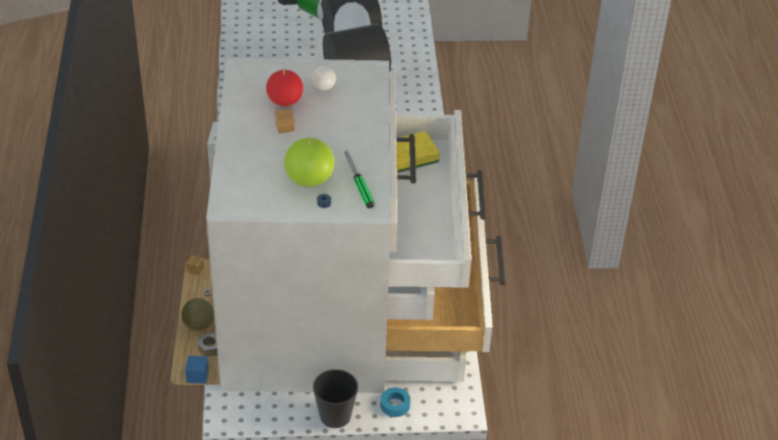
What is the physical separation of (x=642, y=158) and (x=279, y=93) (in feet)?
7.336

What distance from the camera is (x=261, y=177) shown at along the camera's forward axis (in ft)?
7.885

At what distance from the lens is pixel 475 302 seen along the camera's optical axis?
8.678 ft

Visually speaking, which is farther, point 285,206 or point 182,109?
point 182,109

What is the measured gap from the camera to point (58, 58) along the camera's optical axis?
188.82 inches

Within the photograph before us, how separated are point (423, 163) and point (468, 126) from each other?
6.361 feet

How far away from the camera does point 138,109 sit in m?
4.212

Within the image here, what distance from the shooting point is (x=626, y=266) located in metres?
4.154

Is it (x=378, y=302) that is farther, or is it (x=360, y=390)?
(x=360, y=390)

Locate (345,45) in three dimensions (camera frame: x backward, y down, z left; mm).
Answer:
(-2789, -341, 85)

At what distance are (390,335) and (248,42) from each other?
110.5 cm

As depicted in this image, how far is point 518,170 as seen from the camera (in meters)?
4.445

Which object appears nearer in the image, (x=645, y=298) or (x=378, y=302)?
(x=378, y=302)

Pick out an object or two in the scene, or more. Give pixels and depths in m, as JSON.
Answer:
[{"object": "block", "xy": [196, 369], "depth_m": 2.605}]

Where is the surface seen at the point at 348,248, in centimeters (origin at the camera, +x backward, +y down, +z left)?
(-236.8, 4.8, 6.8)

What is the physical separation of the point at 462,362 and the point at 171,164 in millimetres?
2043

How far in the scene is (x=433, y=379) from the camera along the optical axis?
2.632 m

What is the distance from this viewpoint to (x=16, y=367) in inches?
93.10
